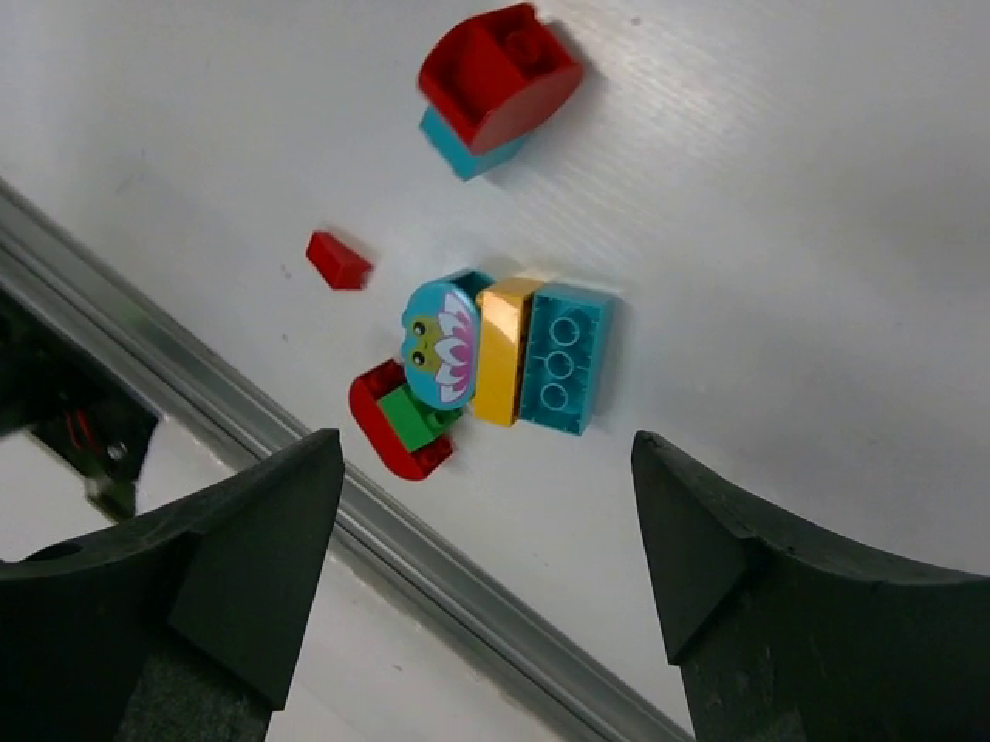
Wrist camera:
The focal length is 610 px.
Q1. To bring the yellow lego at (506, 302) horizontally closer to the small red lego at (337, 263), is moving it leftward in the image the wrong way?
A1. no

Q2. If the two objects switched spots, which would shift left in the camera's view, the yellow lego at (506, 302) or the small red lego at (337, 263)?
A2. the yellow lego

